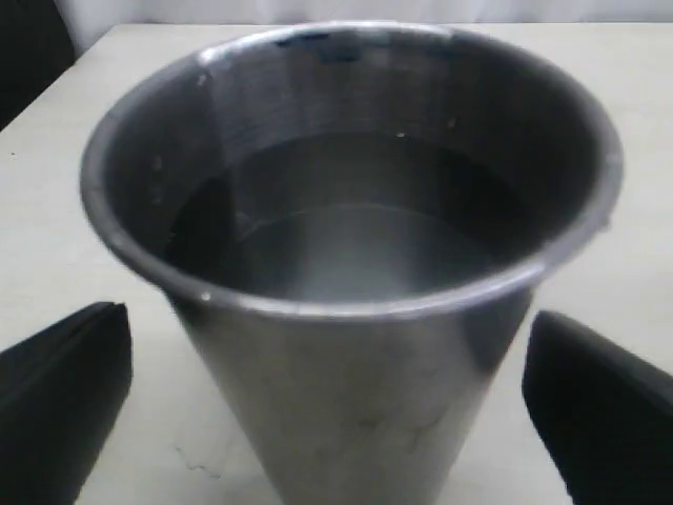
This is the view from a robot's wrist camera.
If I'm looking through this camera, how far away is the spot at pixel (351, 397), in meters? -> 0.079
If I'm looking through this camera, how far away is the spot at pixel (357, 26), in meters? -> 0.126
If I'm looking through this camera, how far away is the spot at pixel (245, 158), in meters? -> 0.134
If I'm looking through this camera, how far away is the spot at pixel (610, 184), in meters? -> 0.073
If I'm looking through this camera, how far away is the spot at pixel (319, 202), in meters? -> 0.151
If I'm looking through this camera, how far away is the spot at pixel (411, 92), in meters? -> 0.131
